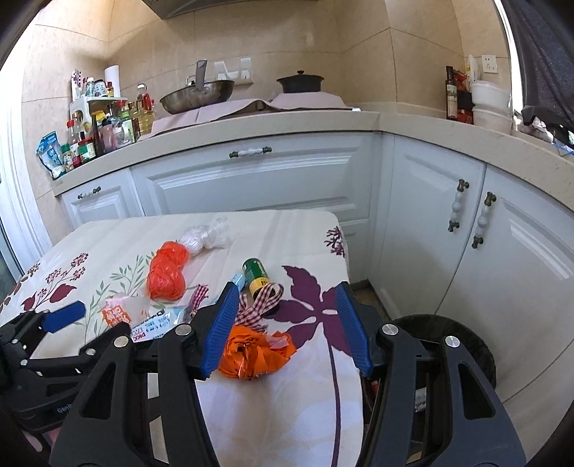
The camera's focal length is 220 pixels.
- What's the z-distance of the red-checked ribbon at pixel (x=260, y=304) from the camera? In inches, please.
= 7.1
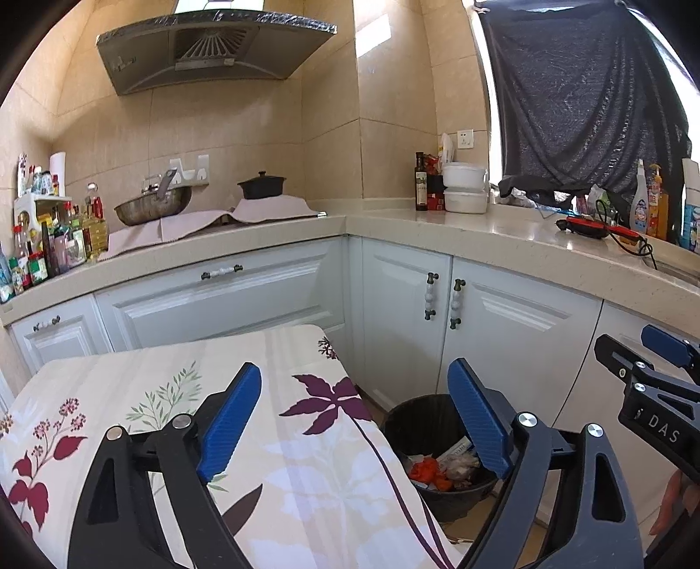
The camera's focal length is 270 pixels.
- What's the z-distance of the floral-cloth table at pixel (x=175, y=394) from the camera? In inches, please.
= 12.2
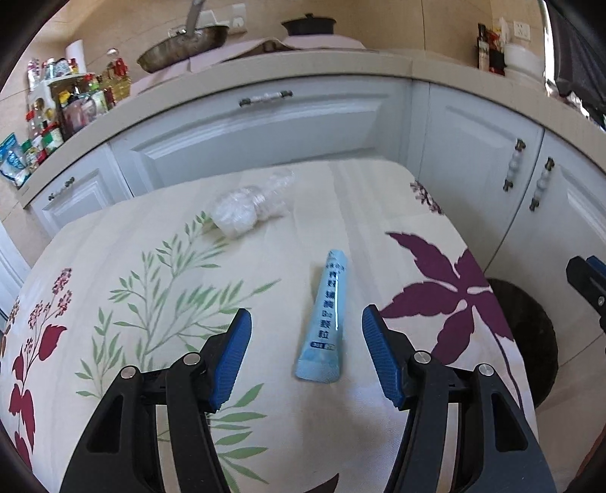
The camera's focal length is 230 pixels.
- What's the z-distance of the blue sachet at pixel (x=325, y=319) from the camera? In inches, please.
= 5.1
